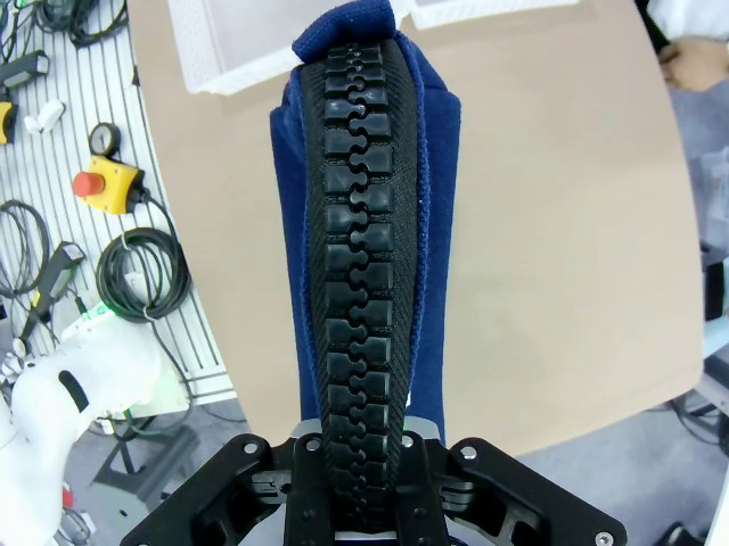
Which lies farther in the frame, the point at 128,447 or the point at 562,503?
the point at 128,447

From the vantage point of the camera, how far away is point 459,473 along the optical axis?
97 millimetres

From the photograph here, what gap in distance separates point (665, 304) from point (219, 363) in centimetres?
63.3

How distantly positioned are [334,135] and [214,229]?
398mm

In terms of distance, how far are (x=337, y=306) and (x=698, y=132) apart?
68.00 inches

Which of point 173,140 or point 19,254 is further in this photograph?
point 19,254

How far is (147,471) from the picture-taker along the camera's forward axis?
1.246m

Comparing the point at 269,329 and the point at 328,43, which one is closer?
the point at 328,43

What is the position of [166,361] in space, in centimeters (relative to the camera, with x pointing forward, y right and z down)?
(60.3, -31.6, 12.7)

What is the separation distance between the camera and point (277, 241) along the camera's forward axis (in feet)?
1.417

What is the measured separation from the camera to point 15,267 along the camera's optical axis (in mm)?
615

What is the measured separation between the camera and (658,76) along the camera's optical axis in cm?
35.2

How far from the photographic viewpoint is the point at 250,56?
39.0cm

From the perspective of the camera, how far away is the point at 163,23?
1.270 ft

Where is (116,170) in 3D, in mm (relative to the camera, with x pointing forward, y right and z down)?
(513, -361, -162)

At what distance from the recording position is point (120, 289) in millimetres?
576

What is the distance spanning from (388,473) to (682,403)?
5.997 feet

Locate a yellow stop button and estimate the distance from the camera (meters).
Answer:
(104, 183), 0.511 meters
